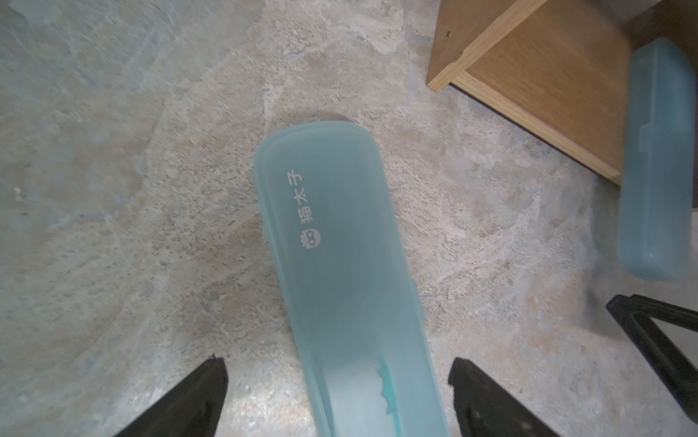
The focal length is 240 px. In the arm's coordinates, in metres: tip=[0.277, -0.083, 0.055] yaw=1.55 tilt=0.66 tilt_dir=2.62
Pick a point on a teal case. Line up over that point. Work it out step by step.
Teal case: pixel (325, 204)
Where the gripper would land: (318, 339)
Error right in the picture ≈ 0.004 m
Error up in the picture ≈ 0.065 m
Picture right, in the arm's axes = (cos(yaw), sin(yaw)) = (cos(1.55), sin(1.55)) = (0.021, 1.000)
Picture up, in the arm's axes = (-sin(yaw), cos(yaw)) = (-1.000, 0.021)
Move = error right · picture right + error up · picture up = 0.004 · (0.021, 1.000) + 0.065 · (-1.000, 0.021) = (-0.065, 0.005) m
Target = tip + move = (0.277, -0.083) + (-0.065, 0.005) = (0.212, -0.078) m
Length of the move = √((-0.065)² + 0.005²) = 0.065 m
Lined up to begin with (within 0.02 m)? 0.065 ≥ 0.02, so no
